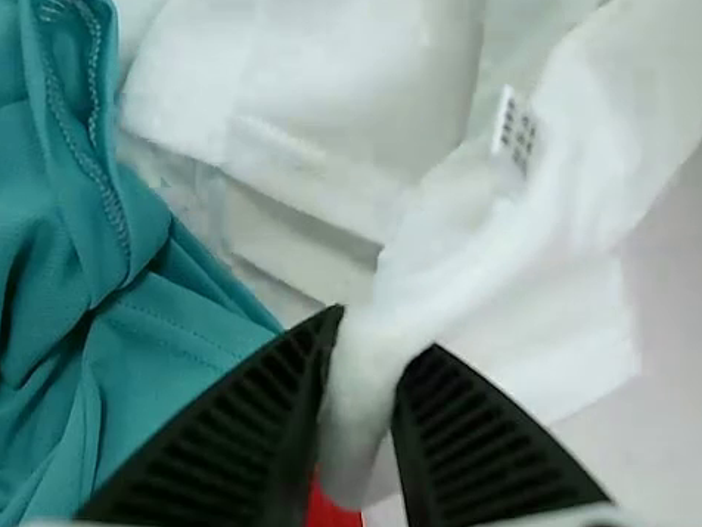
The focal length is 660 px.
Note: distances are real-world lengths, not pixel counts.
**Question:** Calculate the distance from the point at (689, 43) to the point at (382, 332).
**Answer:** Estimated: 11.5 cm.

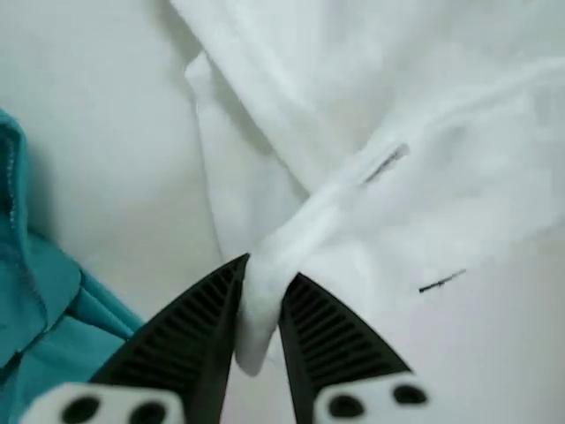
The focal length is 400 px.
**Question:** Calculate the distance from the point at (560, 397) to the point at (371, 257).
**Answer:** Estimated: 12.6 cm.

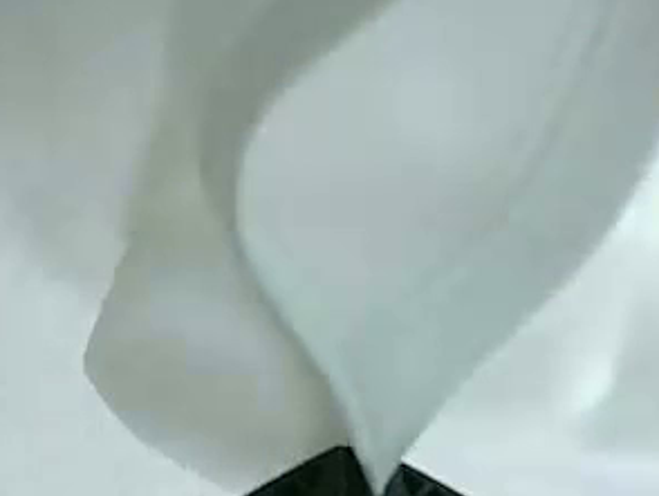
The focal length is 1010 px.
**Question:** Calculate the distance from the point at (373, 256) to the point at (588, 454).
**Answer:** Estimated: 5.5 cm.

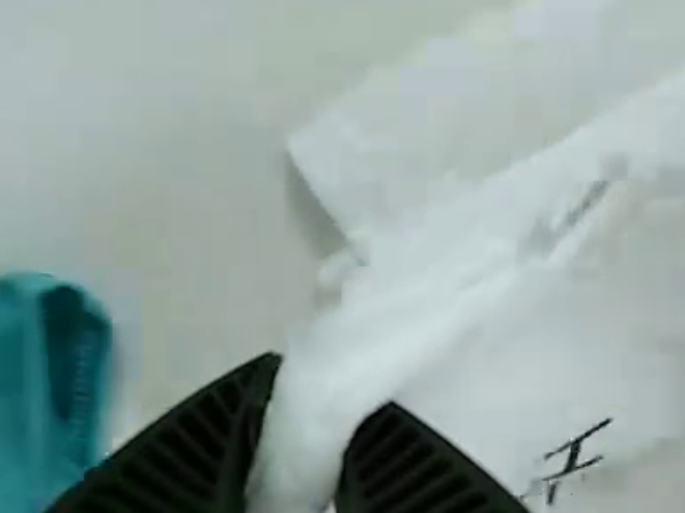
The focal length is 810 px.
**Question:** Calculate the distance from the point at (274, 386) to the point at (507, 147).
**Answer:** Estimated: 12.5 cm.

